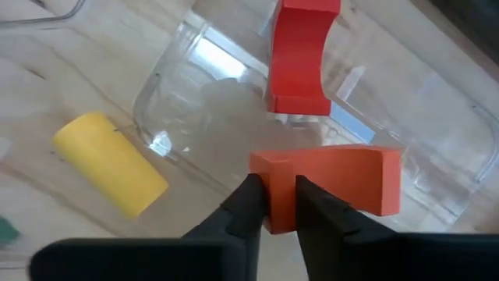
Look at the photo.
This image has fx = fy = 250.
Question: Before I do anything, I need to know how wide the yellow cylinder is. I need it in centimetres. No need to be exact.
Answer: 3 centimetres.

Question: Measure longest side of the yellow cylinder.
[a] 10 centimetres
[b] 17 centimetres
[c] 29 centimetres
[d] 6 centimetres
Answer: [d]

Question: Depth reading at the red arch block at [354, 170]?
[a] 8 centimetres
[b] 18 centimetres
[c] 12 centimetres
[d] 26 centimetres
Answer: [c]

